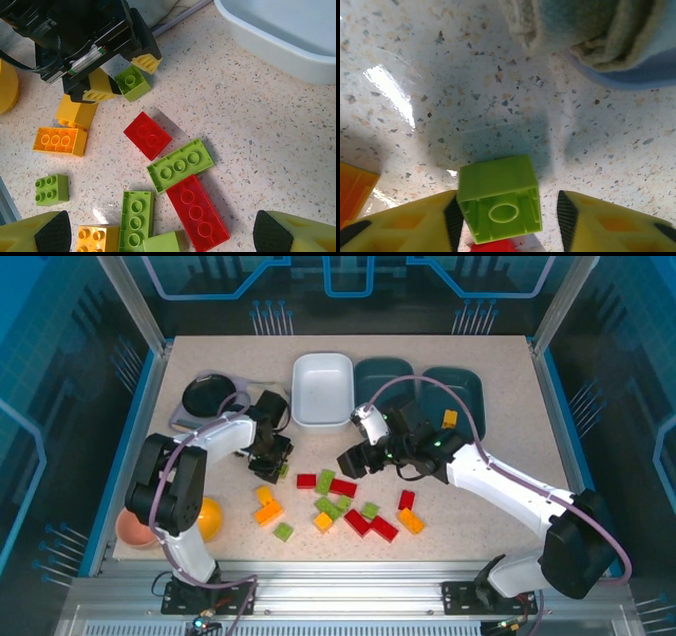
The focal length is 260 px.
Question: Which is nearer to the camera, would you say: the surface at (23,176) or the white tray seen at (301,41)?
A) the surface at (23,176)
B) the white tray seen at (301,41)
Answer: B

Question: Which is nearer to the camera, would you say: the surface at (108,228) or the surface at (235,49)?
A) the surface at (235,49)
B) the surface at (108,228)
Answer: B

Question: Which is nearer to the camera, would you say: the surface at (42,70) or the surface at (159,98)?
A) the surface at (42,70)
B) the surface at (159,98)
Answer: A

